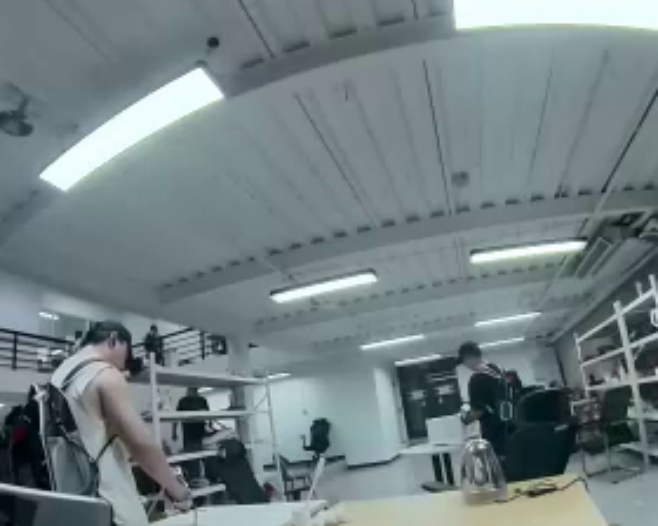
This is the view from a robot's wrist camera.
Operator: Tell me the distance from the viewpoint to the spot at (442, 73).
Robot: 1.96 m
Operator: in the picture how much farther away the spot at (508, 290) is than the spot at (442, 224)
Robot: 1.10 m
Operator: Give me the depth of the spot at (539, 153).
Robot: 2.45 m
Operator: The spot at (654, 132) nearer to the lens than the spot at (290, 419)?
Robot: Yes
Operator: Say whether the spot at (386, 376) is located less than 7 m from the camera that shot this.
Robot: Yes
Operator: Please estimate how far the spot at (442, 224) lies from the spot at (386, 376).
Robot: 2.69 m
